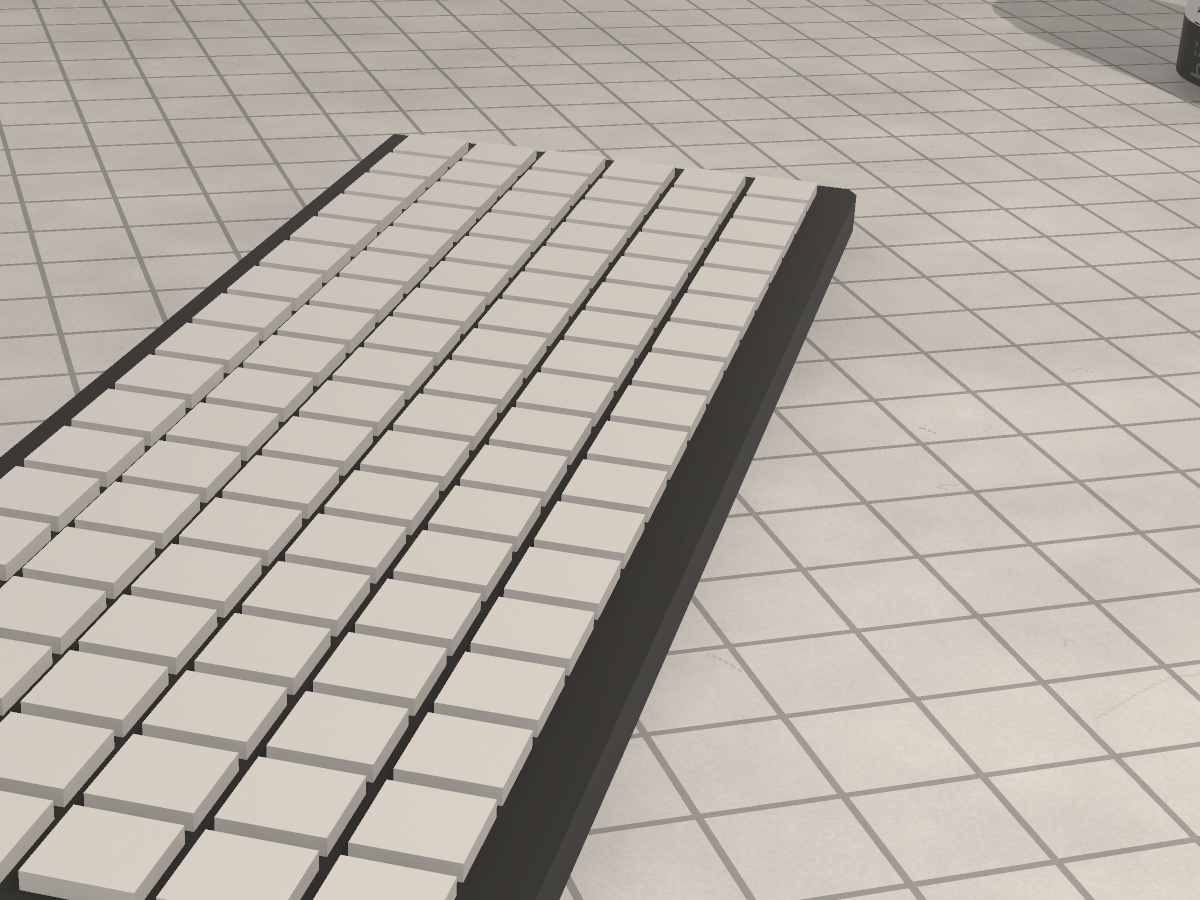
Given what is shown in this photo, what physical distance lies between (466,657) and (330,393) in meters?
0.106

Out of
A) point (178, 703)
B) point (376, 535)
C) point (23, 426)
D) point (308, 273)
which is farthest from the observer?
point (308, 273)

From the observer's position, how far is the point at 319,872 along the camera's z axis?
29.1 centimetres

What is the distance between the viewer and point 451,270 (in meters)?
0.499

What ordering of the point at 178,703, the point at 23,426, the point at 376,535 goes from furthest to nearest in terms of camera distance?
the point at 23,426 → the point at 376,535 → the point at 178,703

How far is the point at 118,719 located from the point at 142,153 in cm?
33.5

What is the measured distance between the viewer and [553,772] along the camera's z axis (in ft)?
1.039

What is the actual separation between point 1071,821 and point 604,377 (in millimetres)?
149

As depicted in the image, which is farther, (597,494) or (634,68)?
(634,68)

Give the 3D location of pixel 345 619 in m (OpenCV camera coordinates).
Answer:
(-0.041, 0.027, 0.352)

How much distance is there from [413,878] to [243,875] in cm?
2.2

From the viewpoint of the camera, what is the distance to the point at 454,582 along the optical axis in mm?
362

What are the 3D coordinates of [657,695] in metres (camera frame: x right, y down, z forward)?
(0.010, 0.041, 0.365)

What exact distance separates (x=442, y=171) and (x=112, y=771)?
0.294 meters

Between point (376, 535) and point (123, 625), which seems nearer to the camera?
point (123, 625)

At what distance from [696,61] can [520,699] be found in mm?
460

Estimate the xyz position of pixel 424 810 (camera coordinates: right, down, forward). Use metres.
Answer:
(-0.024, 0.049, 0.301)

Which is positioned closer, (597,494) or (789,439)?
(597,494)

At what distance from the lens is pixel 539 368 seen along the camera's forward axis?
0.456 metres

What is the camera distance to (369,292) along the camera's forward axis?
48.3 centimetres

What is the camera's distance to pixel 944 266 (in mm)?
572

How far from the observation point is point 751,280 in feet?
1.652

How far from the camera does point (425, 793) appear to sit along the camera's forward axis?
0.305 meters
